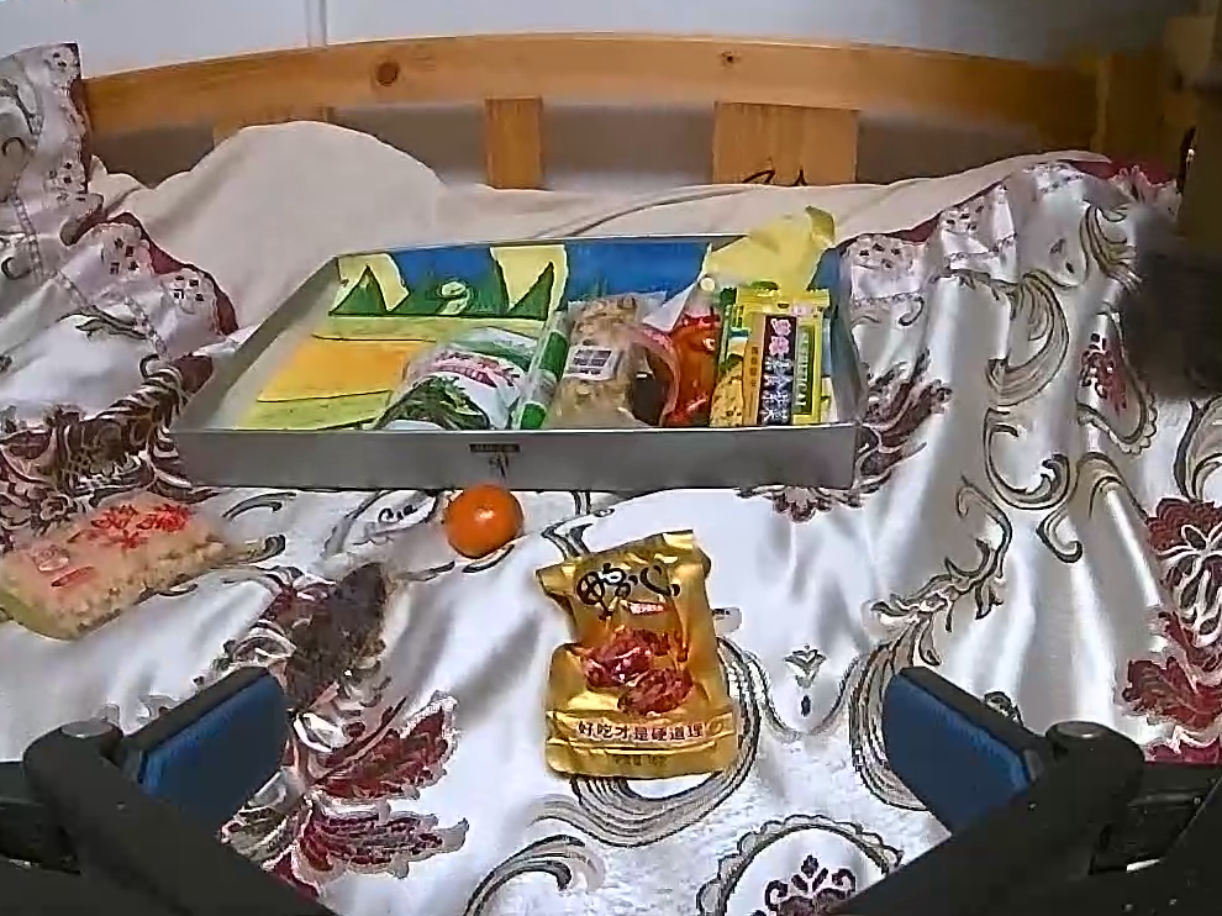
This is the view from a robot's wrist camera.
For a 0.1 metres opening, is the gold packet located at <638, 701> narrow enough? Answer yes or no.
Yes

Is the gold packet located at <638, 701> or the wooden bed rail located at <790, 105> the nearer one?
gold packet

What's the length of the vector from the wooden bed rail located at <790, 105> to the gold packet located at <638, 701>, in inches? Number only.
21.9

